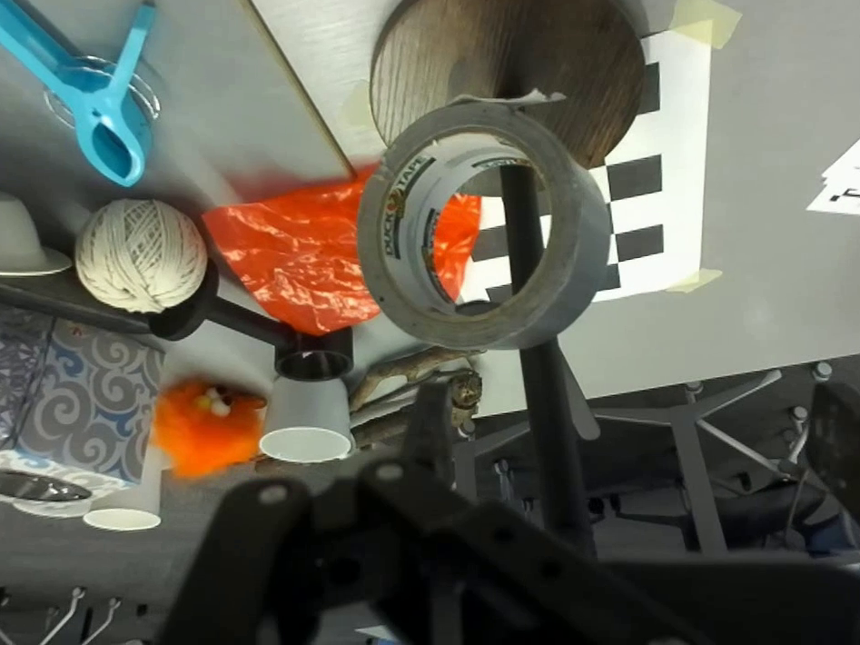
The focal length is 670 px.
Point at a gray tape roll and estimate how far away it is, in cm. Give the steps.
Position in the image: (473, 137)
Endpoints: (358, 225), (609, 225)
Apparent span = 609 - 358 = 251 px
Physical span ≈ 10.8 cm
Distance = focal length · physical span / apparent span = 670 · 10.8 / 251 = 28.8 cm
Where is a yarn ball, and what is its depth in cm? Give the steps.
Position in the image: (138, 243)
Endpoints: (140, 200), (140, 312)
Apparent span = 312 - 200 = 112 px
Physical span ≈ 7.7 cm
Distance = focal length · physical span / apparent span = 670 · 7.7 / 112 = 46.1 cm
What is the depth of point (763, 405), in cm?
239.0
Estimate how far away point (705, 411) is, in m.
2.092
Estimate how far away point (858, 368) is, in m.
2.237
